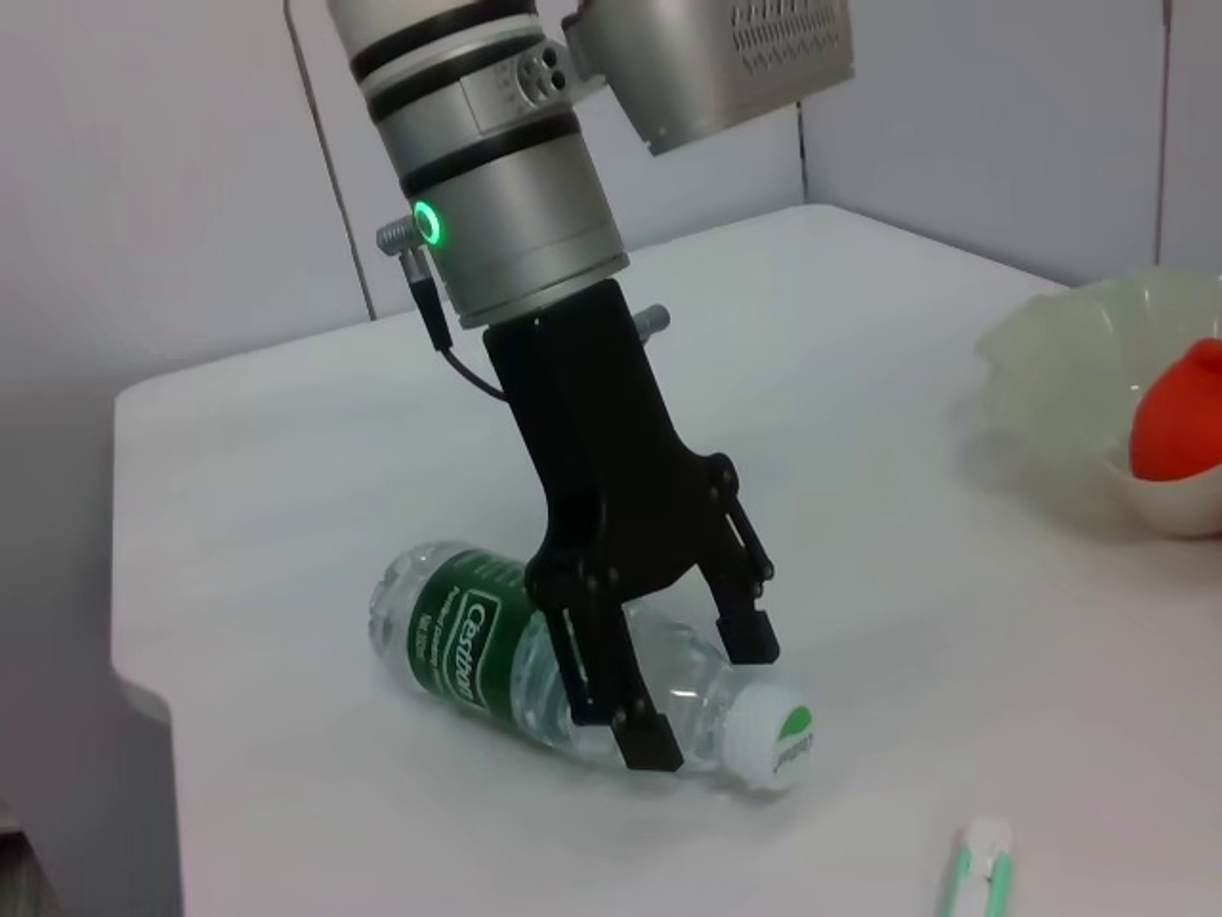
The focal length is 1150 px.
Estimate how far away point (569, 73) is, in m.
0.322
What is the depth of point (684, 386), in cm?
71.5
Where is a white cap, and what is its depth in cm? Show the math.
Position in the image: (770, 725)
Opposite edges: (761, 787), (775, 687)
Size in the image = √((775 - 761)² + (787 - 687)²) = 101 px
Real size ≈ 3.4 cm
Distance = focal length × real size / size in the image = 1150 × 3.4 / 101 = 38.7 cm
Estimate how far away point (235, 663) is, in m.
0.520
